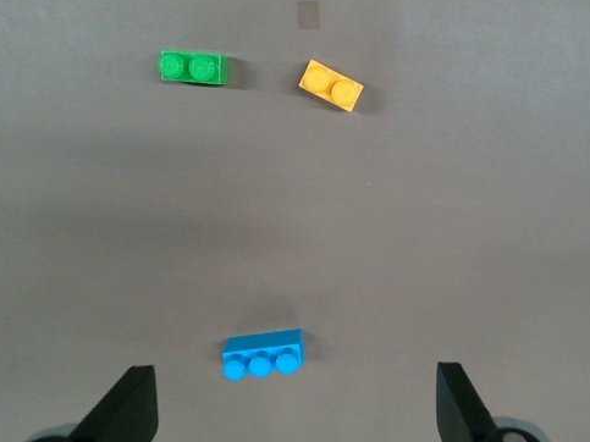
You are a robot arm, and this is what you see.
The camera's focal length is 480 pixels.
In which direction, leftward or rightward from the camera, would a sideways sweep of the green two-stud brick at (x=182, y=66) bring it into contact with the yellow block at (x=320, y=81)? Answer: rightward
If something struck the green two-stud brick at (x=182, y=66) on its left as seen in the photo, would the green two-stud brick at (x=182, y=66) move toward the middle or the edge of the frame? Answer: the middle
